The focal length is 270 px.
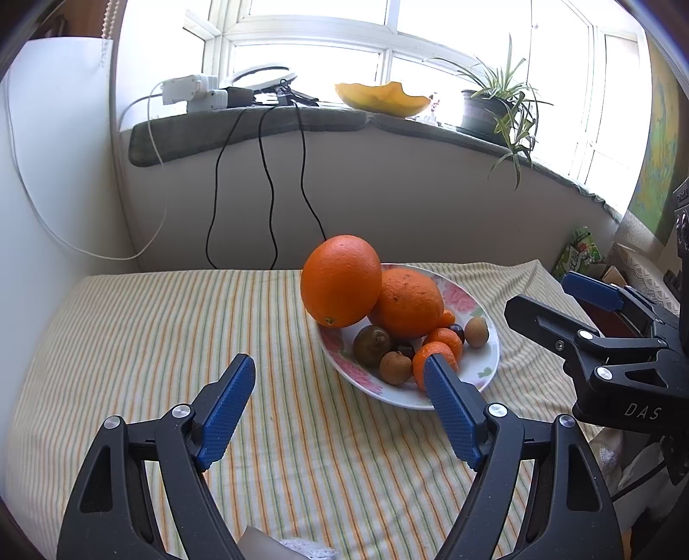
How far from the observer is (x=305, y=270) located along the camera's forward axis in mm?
198

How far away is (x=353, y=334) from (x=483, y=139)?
0.506 metres

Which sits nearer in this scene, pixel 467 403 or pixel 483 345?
pixel 467 403

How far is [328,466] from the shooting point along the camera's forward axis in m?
0.154

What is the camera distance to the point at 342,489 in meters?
0.139

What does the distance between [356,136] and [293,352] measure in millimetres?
343

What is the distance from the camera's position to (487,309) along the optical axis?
301 mm

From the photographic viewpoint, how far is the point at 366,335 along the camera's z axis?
207mm

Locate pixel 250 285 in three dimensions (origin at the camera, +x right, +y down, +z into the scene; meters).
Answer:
(-0.101, -0.001, 0.291)

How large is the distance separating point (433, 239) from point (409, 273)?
0.338 meters

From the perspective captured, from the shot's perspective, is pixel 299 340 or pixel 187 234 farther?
pixel 187 234

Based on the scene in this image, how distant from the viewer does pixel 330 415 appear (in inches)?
7.36

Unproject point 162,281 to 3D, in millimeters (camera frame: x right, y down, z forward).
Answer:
(-220, -6, 277)

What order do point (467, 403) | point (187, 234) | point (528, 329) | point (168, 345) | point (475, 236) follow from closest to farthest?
point (467, 403)
point (528, 329)
point (168, 345)
point (187, 234)
point (475, 236)

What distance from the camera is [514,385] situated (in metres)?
0.212

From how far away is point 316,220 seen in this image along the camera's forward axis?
464 millimetres

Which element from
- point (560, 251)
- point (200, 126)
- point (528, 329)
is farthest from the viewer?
point (560, 251)

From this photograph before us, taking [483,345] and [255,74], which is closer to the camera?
[483,345]

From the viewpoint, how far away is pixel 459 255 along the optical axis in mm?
574

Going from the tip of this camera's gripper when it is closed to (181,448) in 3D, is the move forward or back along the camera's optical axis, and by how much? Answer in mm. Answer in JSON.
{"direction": "back", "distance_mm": 78}

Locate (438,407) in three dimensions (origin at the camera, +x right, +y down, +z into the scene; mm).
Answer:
(39, 48, 92)

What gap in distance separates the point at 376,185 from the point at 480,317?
0.306 meters

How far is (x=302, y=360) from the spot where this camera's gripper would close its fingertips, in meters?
0.104

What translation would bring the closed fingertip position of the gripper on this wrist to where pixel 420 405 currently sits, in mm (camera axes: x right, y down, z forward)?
(56, 48, 34)

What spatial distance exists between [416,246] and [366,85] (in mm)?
333

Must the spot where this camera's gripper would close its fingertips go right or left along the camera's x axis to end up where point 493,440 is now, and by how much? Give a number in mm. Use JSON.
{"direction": "right", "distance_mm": 45}

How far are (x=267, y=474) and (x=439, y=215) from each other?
51.5 cm
